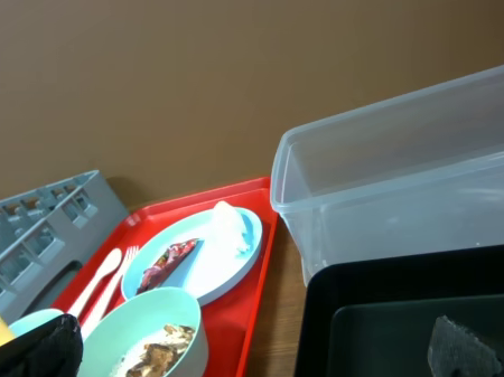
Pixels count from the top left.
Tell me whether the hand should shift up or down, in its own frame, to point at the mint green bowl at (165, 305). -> down
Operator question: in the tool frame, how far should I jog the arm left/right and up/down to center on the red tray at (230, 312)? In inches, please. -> 1 left, 7 down
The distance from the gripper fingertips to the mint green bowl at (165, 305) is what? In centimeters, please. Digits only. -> 29
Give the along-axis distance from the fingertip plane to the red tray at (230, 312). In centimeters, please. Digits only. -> 21
